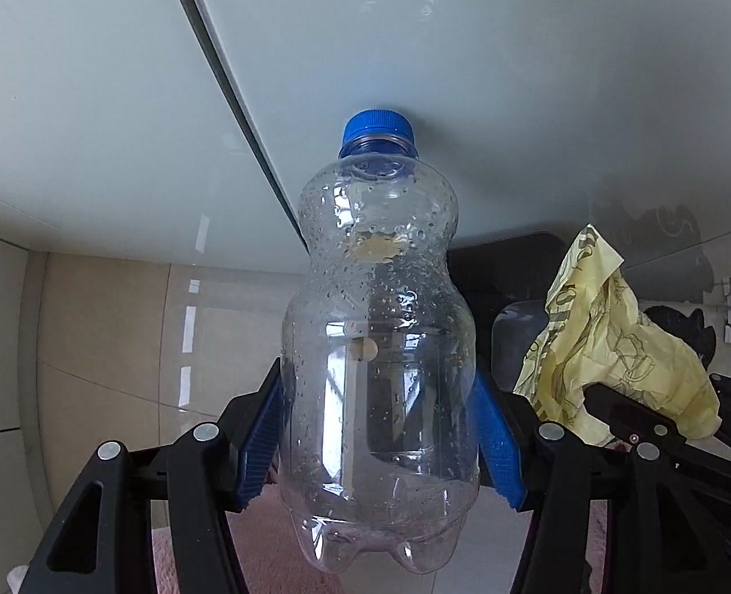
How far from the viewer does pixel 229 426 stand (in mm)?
78

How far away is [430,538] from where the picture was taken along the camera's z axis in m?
0.082

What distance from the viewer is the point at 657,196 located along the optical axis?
0.535 ft

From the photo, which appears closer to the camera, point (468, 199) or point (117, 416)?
point (468, 199)

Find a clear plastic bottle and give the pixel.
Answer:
(379, 336)

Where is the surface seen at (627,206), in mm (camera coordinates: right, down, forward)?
(182, -61, 187)

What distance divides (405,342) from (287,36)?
108 mm

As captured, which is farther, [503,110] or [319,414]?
[503,110]

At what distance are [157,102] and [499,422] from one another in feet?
0.612

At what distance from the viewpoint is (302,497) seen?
0.084 meters

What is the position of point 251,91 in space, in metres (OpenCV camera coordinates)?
(-0.050, -0.087, 0.125)

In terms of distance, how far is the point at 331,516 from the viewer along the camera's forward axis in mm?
81

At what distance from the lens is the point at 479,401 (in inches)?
3.67

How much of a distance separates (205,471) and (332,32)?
13.0cm

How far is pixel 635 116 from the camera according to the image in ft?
0.338

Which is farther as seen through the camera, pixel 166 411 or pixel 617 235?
pixel 166 411

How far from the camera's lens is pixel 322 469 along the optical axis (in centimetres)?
8.2

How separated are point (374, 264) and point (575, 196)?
17.3cm
